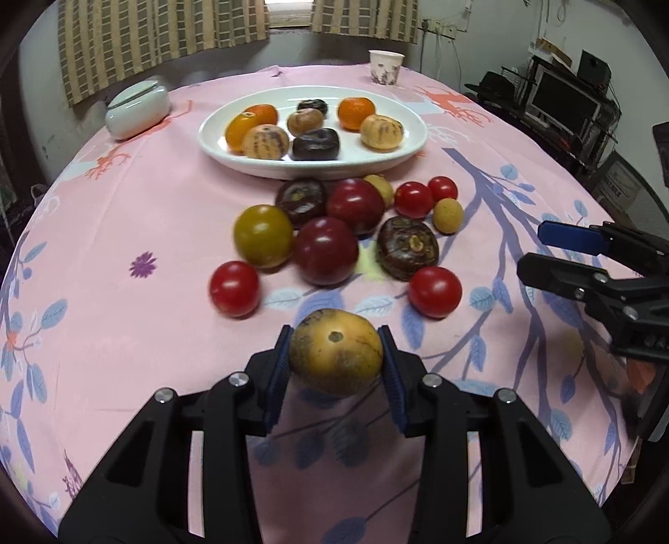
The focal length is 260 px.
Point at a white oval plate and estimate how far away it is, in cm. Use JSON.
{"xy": [402, 155], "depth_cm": 19.4}
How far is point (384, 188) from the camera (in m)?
0.188
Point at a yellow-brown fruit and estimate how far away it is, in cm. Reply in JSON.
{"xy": [335, 352], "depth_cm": 9.3}
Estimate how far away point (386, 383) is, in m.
0.095
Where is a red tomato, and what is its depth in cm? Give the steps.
Pixel: (435, 292)
Endpoints: (422, 316), (446, 268)
Size in pixels = √((446 - 422)² + (316 - 268)²) = 54 px
True size ≈ 3.0 cm
Depth = focal length × true size / size in pixels = 260 × 3.0 / 54 = 14.4 cm
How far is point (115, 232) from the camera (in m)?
0.174
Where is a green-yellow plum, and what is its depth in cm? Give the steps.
Pixel: (262, 235)
Endpoints: (263, 204), (263, 269)
Size in pixels = 269 - 204 = 65 px
True size ≈ 3.9 cm
Depth = focal length × true size / size in pixels = 260 × 3.9 / 65 = 15.6 cm
